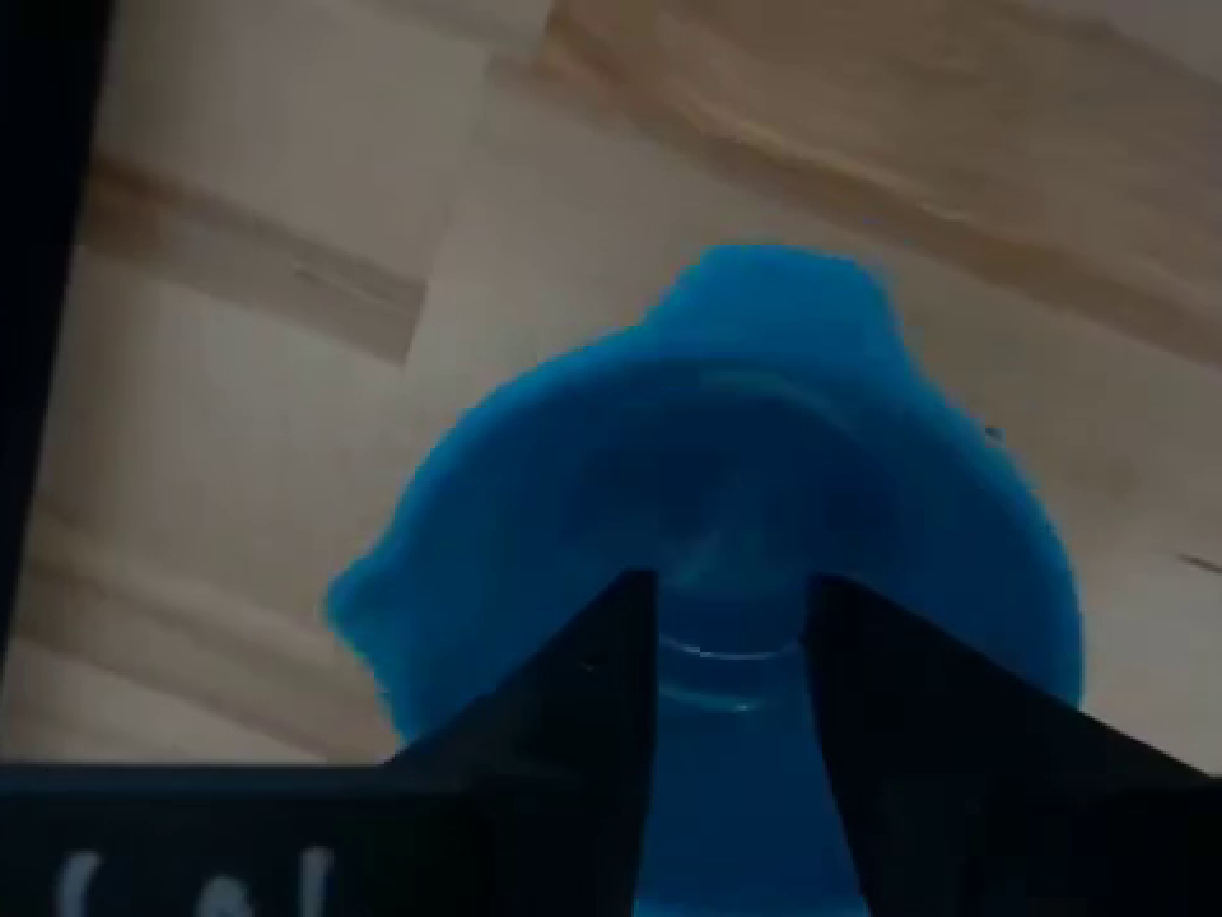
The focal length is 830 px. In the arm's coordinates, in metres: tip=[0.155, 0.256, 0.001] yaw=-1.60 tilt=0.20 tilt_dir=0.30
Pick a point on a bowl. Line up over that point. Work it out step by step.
Bowl: pixel (711, 447)
Going straight down, the gripper lands at: (738, 582)
Offset right in the image ≈ -0.004 m
Offset up in the image ≈ 0.021 m
Image right, in the arm's axes = (cos(yaw), sin(yaw)) = (cos(-1.60), sin(-1.60)) = (-0.029, -1.000)
Image up, in the arm's axes = (-sin(yaw), cos(yaw)) = (1.000, -0.029)
Move = offset right * image right + offset up * image up = -0.004 * (-0.029, -1.000) + 0.021 * (1.000, -0.029) = (0.021, 0.003) m
New position = tip + move = (0.155, 0.256) + (0.021, 0.003) = (0.176, 0.259) m
Length of the move = sqrt(0.021^2 + 0.003^2) = 0.021 m
Lined up already (within 0.02 m)? 0.021 >= 0.02, so no
